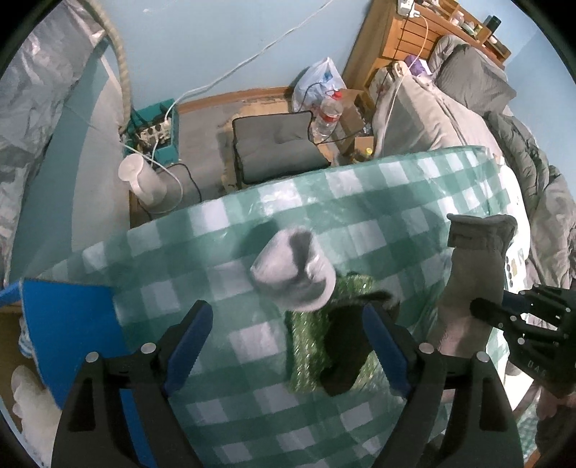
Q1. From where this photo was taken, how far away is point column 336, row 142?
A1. Depth: 104.0 cm.

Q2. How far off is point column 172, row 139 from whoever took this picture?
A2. About 84.4 cm from the camera.

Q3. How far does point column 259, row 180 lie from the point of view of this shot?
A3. That's 71.7 cm.

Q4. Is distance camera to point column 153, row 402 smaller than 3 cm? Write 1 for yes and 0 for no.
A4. 0

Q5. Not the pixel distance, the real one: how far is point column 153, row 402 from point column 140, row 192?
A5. The distance is about 85.5 cm.

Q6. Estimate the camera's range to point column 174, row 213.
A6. 18.6 cm, roughly.

